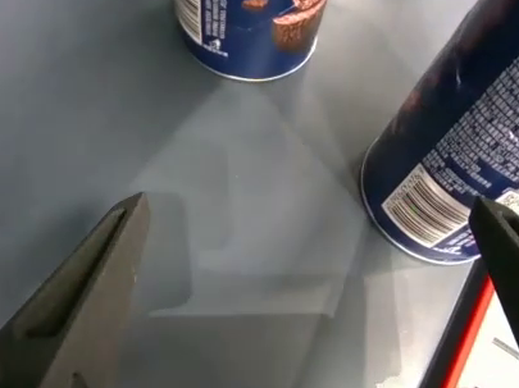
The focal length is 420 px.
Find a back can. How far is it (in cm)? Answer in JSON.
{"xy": [250, 28], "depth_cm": 16.5}
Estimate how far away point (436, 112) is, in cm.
12.3
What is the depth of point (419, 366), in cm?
16.1
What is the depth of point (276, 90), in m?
0.195
